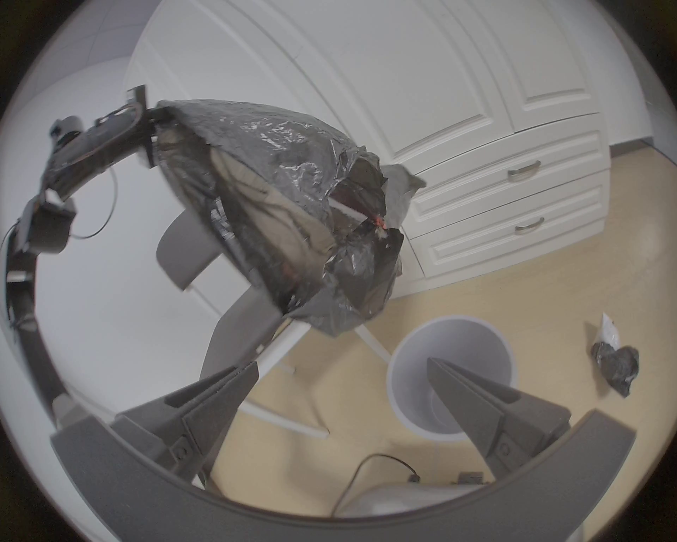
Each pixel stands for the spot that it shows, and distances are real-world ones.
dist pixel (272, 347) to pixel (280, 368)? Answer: about 66.8 centimeters
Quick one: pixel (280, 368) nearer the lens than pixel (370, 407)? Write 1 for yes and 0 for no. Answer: 0
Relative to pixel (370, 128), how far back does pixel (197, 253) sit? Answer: about 14.7 centimeters
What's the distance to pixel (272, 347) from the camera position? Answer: about 34.4 centimeters
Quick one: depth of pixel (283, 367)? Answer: about 79.8 centimeters
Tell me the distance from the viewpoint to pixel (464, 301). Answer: about 56.8 centimeters
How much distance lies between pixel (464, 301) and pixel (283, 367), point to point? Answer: about 83.3 centimeters
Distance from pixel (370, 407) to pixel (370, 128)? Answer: about 80.2 centimeters
